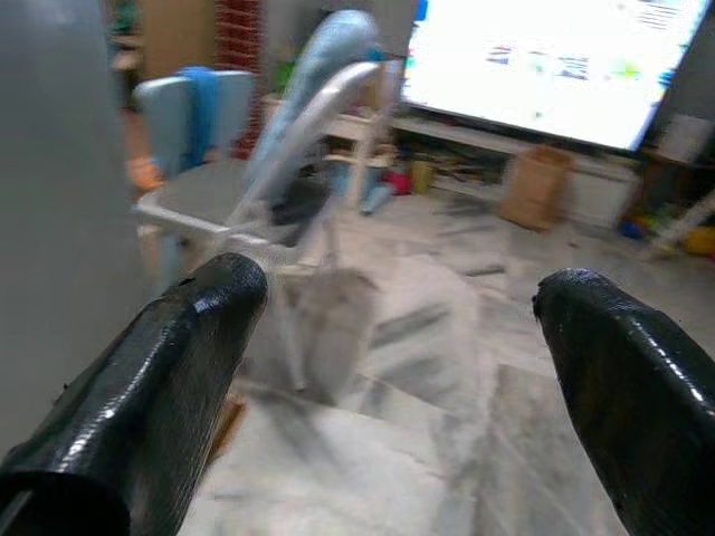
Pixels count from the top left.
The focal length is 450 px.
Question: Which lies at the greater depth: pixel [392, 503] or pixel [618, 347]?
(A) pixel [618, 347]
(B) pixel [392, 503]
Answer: (B) pixel [392, 503]

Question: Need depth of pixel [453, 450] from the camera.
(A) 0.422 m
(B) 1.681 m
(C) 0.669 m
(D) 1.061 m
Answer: (D) 1.061 m

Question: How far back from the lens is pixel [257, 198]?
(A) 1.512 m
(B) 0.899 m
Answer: (B) 0.899 m

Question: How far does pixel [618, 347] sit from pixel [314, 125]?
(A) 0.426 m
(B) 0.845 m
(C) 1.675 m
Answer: (B) 0.845 m

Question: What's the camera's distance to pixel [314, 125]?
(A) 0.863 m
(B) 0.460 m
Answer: (A) 0.863 m

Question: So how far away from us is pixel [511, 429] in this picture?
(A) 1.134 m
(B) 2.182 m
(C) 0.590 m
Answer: (A) 1.134 m

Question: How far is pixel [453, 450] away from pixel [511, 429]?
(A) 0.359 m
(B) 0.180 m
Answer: (B) 0.180 m

